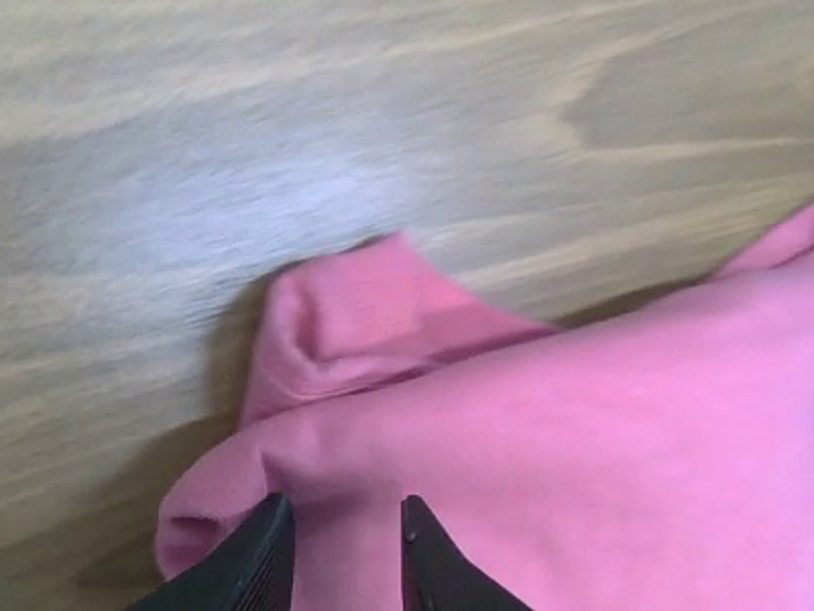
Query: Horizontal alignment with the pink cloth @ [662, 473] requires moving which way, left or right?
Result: right
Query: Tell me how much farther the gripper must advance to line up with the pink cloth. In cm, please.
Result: 3.4
